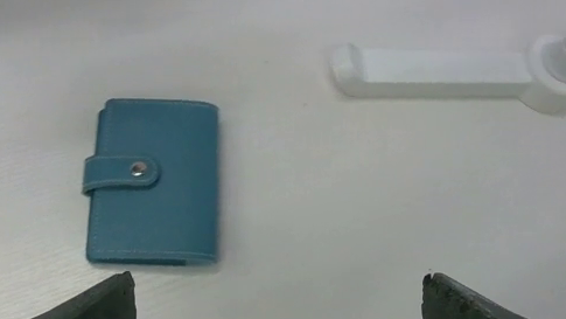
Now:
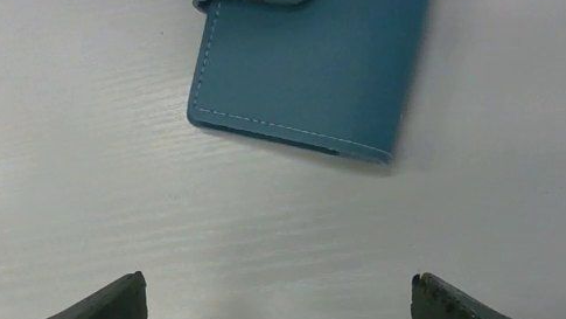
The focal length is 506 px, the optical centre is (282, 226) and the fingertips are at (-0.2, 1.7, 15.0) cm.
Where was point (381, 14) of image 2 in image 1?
[195, 186]
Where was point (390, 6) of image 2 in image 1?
[200, 181]
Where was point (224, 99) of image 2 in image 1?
[112, 243]
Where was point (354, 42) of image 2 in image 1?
[184, 201]
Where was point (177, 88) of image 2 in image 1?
[74, 244]
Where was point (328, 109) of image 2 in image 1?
[177, 238]
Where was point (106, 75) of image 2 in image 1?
[19, 244]
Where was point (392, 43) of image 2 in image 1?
[205, 200]
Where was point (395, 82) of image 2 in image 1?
[211, 219]
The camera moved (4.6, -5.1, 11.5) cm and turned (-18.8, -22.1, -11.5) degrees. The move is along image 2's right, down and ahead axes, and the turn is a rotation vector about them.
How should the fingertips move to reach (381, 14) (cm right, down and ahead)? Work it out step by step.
Match in image 1: (195, 186)
Lens distortion: small
With the camera's turn undone = (195, 186) rotated by (18.8, 22.1, 11.5) degrees = (424, 7)
Disparity in x = 424 - 381 = 43 px
Pixels from centre = 424 - 282 = 142 px
Depth = (focal length * move right - pixels from centre * move ahead) / disparity = (506 * 4.6 - 142 * 11.5) / 43 = (2327.6 - 1633) / 43 = 694.6 / 43 = 16.2 cm
Right of the camera = (x - centre x) * depth / focal length = (381 - 282) * 16.2 / 506 = 3.2 cm
Down from the camera = (y - centre y) * depth / focal length = (14 - 226) * 16.2 / 506 = -6.8 cm
From the fingertips = (right, down, depth) - fingertips = (3.2, -6.8, 16.2) - (-0.2, 1.7, 15.0) = (3.4, -8.5, 1.2) cm
Between the fingers? no
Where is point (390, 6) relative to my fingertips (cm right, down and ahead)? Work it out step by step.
Match in image 1: (200, 181)
Lens distortion: small
With the camera's turn undone = (200, 181) rotated by (18.8, 22.1, 11.5) degrees = (430, 2)
Disparity in x = 430 - 390 = 40 px
Pixels from centre = 430 - 282 = 148 px
Depth = (focal length * move right - pixels from centre * move ahead) / disparity = (506 * 4.6 - 148 * 11.5) / 40 = (2327.6 - 1702) / 40 = 625.6 / 40 = 15.6 cm
Right of the camera = (x - centre x) * depth / focal length = (390 - 282) * 15.6 / 506 = 3.3 cm
Down from the camera = (y - centre y) * depth / focal length = (6 - 226) * 15.6 / 506 = -6.8 cm
From the fingertips = (right, down, depth) - fingertips = (3.3, -6.8, 15.6) - (-0.2, 1.7, 15.0) = (3.5, -8.5, 0.6) cm
Between the fingers? no
